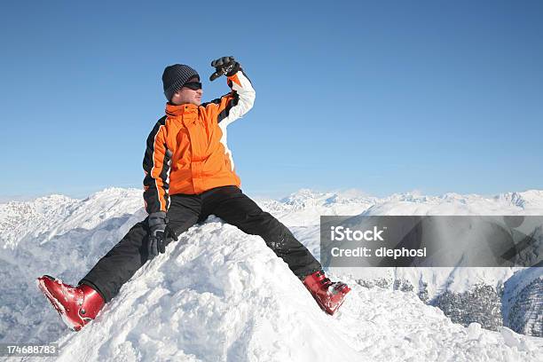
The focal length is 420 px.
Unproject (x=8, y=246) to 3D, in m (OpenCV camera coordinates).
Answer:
(-4.24, 1.05, 6.83)

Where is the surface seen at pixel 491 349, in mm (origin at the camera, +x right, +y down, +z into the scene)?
(2028, 1553, 3914)

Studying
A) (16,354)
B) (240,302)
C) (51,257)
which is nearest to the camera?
(240,302)

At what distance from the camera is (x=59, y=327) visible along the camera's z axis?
4.27 meters

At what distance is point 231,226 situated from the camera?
4020 mm

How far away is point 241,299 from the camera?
3.08 meters

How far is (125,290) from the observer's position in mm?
3682

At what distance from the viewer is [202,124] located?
4.47m

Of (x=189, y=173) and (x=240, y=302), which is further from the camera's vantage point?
(x=189, y=173)

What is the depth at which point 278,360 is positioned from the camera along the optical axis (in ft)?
8.70

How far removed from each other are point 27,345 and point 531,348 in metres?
4.77

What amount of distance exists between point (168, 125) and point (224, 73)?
2.76ft

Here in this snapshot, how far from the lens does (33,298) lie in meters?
5.22

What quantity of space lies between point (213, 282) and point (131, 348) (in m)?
0.75

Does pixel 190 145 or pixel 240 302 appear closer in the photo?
pixel 240 302

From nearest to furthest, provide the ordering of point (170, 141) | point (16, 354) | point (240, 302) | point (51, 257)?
1. point (240, 302)
2. point (16, 354)
3. point (170, 141)
4. point (51, 257)

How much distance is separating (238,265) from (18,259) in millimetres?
4540

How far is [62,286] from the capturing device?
3.45 metres

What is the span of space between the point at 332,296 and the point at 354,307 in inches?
25.4

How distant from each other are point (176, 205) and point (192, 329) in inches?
59.2

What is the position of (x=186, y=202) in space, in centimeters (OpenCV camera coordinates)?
(-86, 22, 431)

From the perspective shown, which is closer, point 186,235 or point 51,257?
point 186,235

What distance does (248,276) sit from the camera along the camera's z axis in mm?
3213
